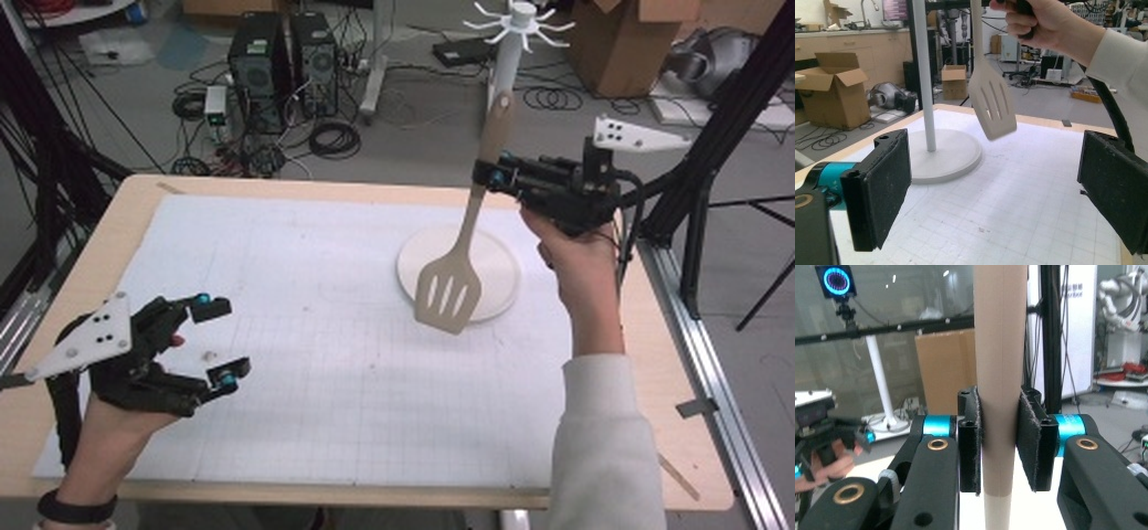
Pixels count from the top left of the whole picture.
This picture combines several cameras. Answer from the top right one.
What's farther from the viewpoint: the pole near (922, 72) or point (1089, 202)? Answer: It would be the pole near (922, 72).
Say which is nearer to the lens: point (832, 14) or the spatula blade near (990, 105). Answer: The spatula blade near (990, 105).
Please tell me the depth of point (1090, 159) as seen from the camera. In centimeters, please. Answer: About 8.5 centimeters from the camera.
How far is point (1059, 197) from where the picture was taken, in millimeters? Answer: 375 millimeters, roughly.
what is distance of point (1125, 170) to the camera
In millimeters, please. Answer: Roughly 70 millimeters.
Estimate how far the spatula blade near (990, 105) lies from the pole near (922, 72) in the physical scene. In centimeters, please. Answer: That's roughly 16.6 centimeters.
